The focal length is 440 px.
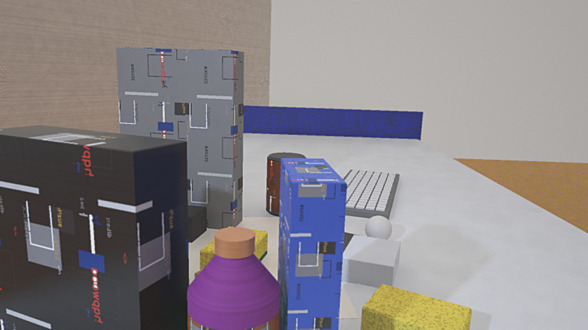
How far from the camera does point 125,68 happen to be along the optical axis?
0.707 meters

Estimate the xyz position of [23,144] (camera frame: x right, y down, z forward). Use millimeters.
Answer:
(-214, -16, 344)

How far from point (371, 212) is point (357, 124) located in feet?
3.674

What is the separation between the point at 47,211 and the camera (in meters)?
0.347

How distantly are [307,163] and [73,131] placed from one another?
0.685 feet

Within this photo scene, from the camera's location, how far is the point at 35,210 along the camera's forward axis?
352 millimetres

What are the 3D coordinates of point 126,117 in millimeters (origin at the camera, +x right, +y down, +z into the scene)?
(-277, -79, 724)

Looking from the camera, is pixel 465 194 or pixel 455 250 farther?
pixel 465 194

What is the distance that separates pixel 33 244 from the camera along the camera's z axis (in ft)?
1.185

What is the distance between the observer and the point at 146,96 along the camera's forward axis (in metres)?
0.709

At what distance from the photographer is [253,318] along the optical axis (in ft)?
0.997

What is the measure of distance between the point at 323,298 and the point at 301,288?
20mm

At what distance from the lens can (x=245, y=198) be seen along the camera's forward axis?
91.6 centimetres

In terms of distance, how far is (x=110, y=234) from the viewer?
0.324m

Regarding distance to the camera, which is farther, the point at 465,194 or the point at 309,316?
the point at 465,194

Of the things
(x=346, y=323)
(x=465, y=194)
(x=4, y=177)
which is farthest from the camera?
(x=465, y=194)

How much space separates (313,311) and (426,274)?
310mm
